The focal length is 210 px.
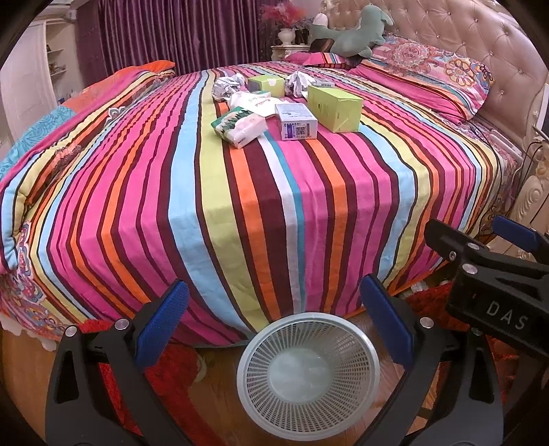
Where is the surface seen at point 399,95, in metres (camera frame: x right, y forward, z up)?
(0.443, 0.551, 0.449)

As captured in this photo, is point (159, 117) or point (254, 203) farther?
point (159, 117)

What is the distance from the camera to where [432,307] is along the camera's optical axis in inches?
12.18

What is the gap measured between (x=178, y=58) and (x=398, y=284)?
3.129 m

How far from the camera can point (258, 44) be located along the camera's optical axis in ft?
6.748

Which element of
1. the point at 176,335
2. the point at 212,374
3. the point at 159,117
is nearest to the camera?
the point at 176,335

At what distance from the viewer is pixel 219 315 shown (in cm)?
27.3

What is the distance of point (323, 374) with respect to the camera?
0.445 meters

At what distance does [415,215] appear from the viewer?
0.262 meters

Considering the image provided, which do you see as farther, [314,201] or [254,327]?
[254,327]

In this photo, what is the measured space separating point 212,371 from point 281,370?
7.68 inches

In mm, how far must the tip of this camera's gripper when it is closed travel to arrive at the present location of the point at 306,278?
156

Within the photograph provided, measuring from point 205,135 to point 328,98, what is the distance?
189mm

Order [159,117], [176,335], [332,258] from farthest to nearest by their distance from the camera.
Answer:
[159,117]
[176,335]
[332,258]

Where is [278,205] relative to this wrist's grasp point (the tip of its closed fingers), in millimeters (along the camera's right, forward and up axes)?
(4, 79, 52)

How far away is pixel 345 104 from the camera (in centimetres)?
24.6

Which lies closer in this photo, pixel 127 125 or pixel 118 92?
pixel 127 125

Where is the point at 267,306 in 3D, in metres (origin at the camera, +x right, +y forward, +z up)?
(-0.010, 0.296, -0.124)

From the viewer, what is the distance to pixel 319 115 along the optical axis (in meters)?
0.291

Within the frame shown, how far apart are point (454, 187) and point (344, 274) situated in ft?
0.798

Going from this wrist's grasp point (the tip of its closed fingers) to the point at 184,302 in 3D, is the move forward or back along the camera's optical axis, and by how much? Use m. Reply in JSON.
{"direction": "back", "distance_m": 0.024}

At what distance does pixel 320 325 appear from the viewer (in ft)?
1.199

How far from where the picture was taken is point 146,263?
202 millimetres

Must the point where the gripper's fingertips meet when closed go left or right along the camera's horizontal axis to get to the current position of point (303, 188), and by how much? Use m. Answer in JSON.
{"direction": "right", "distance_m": 0.030}

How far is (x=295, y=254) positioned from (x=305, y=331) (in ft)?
0.835

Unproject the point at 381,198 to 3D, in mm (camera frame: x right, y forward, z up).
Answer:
(128, 228, 29)

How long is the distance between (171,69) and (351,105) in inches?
63.65
